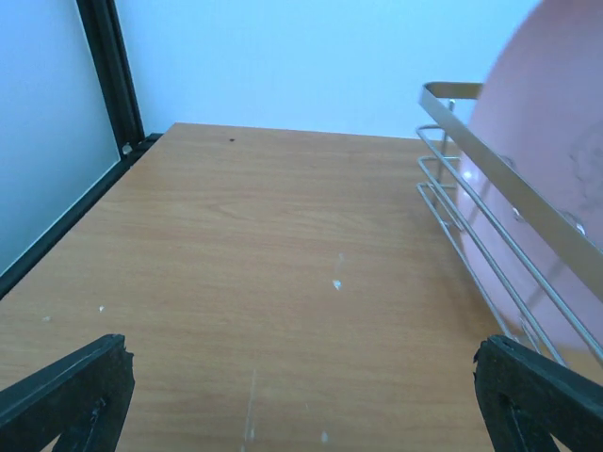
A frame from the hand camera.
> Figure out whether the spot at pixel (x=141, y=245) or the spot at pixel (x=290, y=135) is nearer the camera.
The spot at pixel (x=141, y=245).
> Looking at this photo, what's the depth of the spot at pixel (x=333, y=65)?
Around 45.3cm.
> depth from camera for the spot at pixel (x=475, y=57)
Around 43.5cm.
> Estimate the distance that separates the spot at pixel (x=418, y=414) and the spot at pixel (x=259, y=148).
Around 36.0cm.
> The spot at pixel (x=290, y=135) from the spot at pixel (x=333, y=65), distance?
Around 10.7cm.
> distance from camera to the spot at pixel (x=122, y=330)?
Around 23.1cm.
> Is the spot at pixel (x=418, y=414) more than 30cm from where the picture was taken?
Nope.
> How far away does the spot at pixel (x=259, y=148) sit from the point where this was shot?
Around 47.0cm.
